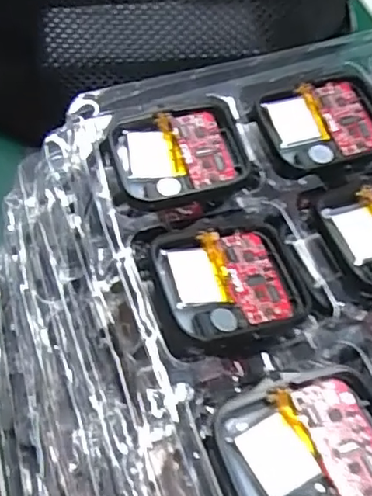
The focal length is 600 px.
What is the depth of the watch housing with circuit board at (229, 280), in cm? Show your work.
Endpoints: (154, 294), (308, 294)
Actual span: about 4.6 cm
Span in pixels = 308 - 154 = 154 px
Distance from the camera = focal length * actual span / span in pixels = 600 * 4.6 / 154 = 17.9 cm
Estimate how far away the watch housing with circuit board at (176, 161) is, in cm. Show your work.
Endpoints: (112, 193), (246, 157)
Actual span: about 4.7 cm
Span in pixels = sqrt((246 - 112)^2 + (193 - 157)^2) = 139 px
Distance from the camera = focal length * actual span / span in pixels = 600 * 4.7 / 139 = 20.3 cm
